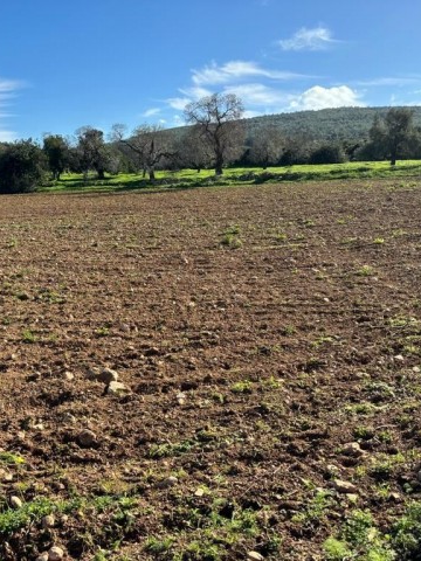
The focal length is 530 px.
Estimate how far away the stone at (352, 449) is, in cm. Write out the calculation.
Edge pixels: (341, 448), (364, 452)
Real size ≈ 23.8 cm
Size in pixels = √((364 − 341)² + (452 − 448)²) = 23 px
Distance = focal length × real size ÷ size in pixels = 530 × 23.8 ÷ 23 = 548.4 cm
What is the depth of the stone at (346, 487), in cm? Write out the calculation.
Edge pixels: (333, 484), (358, 490)
Real size ≈ 21.9 cm
Size in pixels = √((358 − 333)² + (490 − 484)²) = 26 px
Distance = focal length × real size ÷ size in pixels = 530 × 21.9 ÷ 26 = 446.4 cm
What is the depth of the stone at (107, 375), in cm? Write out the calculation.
Edge pixels: (96, 376), (118, 376)
Real size ≈ 31.0 cm
Size in pixels = 118 − 96 = 22 px
Distance = focal length × real size ÷ size in pixels = 530 × 31.0 ÷ 22 = 746.8 cm
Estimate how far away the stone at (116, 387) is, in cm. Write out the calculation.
Edge pixels: (105, 388), (129, 388)
Real size ≈ 32.8 cm
Size in pixels = 129 − 105 = 24 px
Distance = focal length × real size ÷ size in pixels = 530 × 32.8 ÷ 24 = 724.3 cm
